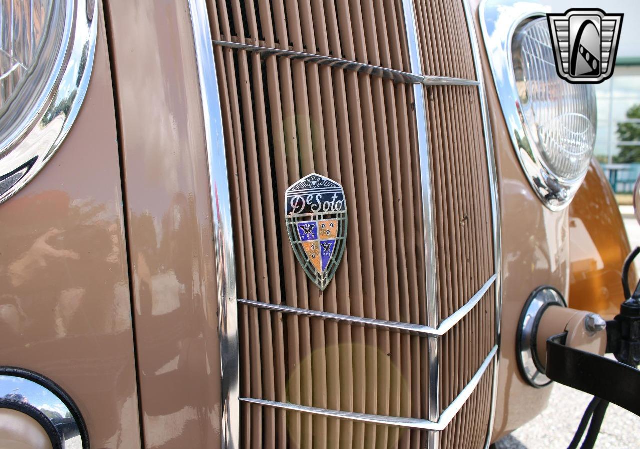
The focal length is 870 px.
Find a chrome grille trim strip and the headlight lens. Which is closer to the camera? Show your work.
Chrome grille trim strip: at (353, 65), depth ≈ 86.7 cm
Headlight lens: at (553, 105), depth ≈ 111.0 cm
Depths: 86.7 < 111.0
Closer to the camera: chrome grille trim strip
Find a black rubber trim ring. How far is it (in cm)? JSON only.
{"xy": [534, 334], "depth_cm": 107.4}
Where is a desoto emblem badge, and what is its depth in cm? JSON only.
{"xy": [317, 226], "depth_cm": 84.1}
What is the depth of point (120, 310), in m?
0.781
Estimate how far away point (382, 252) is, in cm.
87.3
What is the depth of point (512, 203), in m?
1.077
